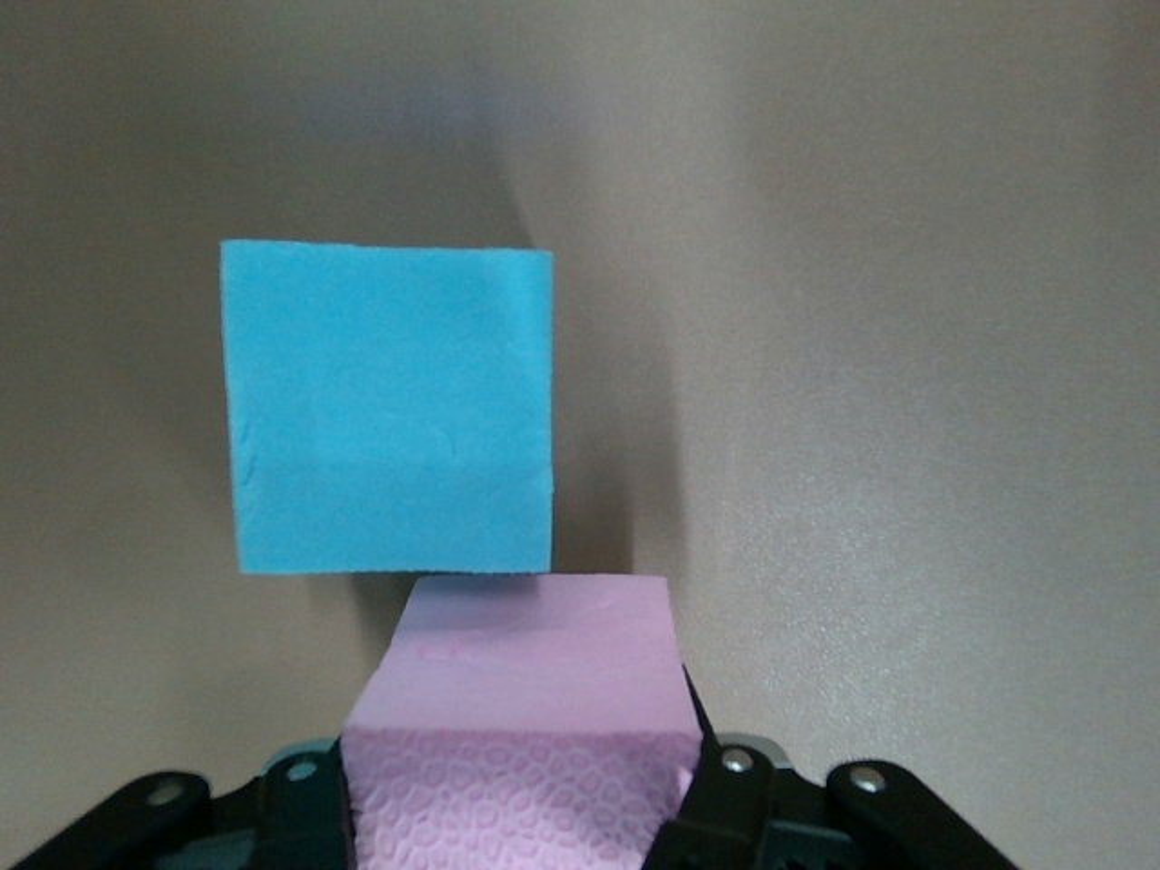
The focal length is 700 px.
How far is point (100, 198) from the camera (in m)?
0.186
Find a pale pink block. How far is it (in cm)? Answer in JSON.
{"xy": [521, 733], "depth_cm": 11.1}
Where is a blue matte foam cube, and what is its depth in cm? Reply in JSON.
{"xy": [388, 370], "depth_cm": 12.4}
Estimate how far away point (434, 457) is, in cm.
12.7
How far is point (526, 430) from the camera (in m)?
0.127
